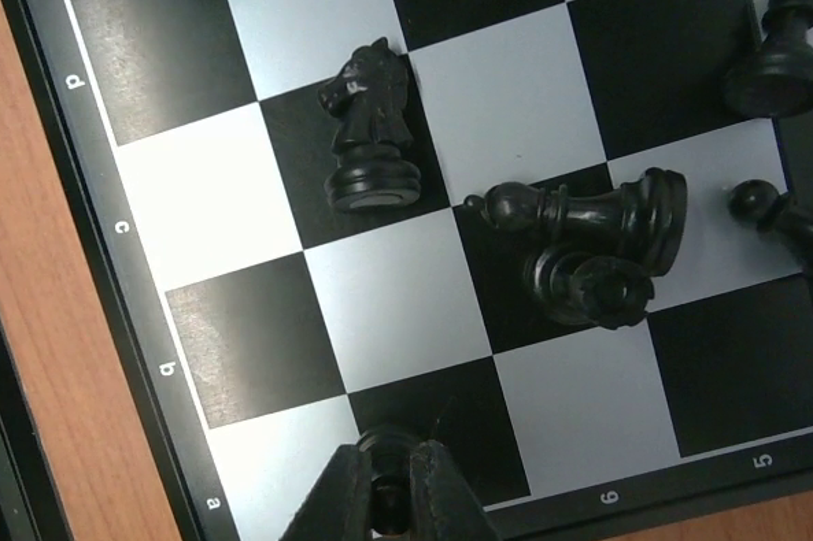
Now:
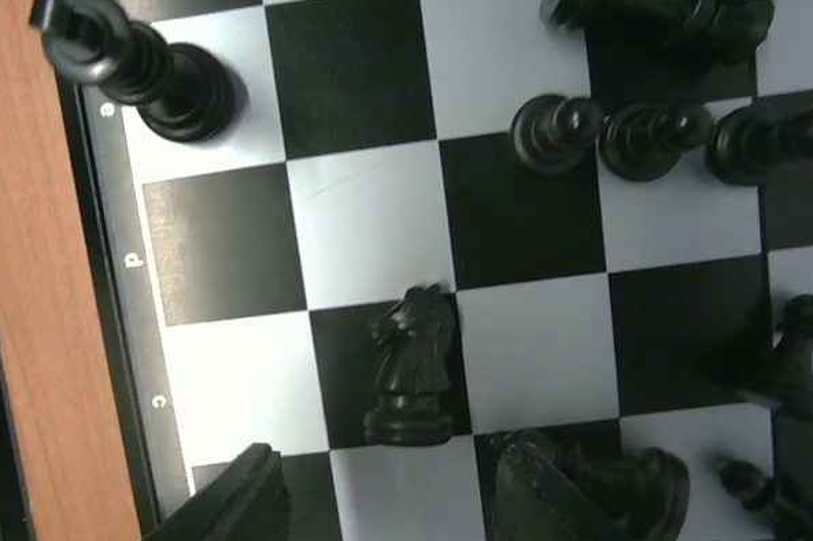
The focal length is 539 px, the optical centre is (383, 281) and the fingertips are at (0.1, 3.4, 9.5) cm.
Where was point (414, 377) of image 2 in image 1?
[370, 127]
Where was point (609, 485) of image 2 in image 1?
[601, 224]
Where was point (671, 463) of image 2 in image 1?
[664, 175]
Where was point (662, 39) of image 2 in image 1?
out of view
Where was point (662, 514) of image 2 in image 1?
[658, 231]
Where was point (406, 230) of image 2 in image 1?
out of view
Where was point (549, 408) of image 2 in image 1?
[528, 162]
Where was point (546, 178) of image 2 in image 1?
out of view
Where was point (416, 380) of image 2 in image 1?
[372, 129]
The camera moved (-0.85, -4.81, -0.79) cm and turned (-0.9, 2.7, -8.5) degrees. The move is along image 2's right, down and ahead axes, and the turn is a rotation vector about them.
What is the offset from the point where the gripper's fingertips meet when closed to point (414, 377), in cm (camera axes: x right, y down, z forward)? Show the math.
Match in image 1: (370, 127)
Lens distortion: small
Without the rotation = (370, 127) rotated by (0.9, -2.7, 8.5) degrees = (368, 116)
Parallax in y = 116 - 377 = -261 px
Pixels from centre = 116 - 281 = -165 px
Depth = (focal length * move down - pixels from centre * move ahead) / parallax = (539 * (-4.81) - (-165) * (-0.79)) / (-261) = (-2592.59 - 130.35) / (-261) = -2722.94 / (-261) = 10.4 cm
Right of the camera = (x - centre x) * depth / focal length = (414 - 383) * 10.4 / 539 = 0.6 cm
Down from the camera = (y - centre y) * depth / focal length = (377 - 281) * 10.4 / 539 = 1.9 cm
Offset = (right, down, depth) - fingertips = (0.6, 1.9, 10.4) - (0.1, 3.4, 9.5) = (0.5, -1.5, 0.9) cm
Between the fingers? maybe
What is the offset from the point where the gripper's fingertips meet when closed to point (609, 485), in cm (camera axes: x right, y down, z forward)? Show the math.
Match in image 1: (601, 224)
Lens distortion: small
Without the rotation = (601, 224) rotated by (0.9, -2.7, 8.5) degrees = (579, 247)
Parallax in y = 247 - 485 = -238 px
Pixels from centre = 247 - 281 = -34 px
Depth = (focal length * move down - pixels from centre * move ahead) / parallax = (539 * (-4.81) - (-34) * (-0.79)) / (-238) = (-2592.59 - 26.86) / (-238) = -2619.45 / (-238) = 11.0 cm
Right of the camera = (x - centre x) * depth / focal length = (609 - 383) * 11.0 / 539 = 4.6 cm
Down from the camera = (y - centre y) * depth / focal length = (485 - 281) * 11.0 / 539 = 4.2 cm
Offset = (right, down, depth) - fingertips = (4.6, 4.2, 11.0) - (0.1, 3.4, 9.5) = (4.5, 0.8, 1.5) cm
Between the fingers? maybe
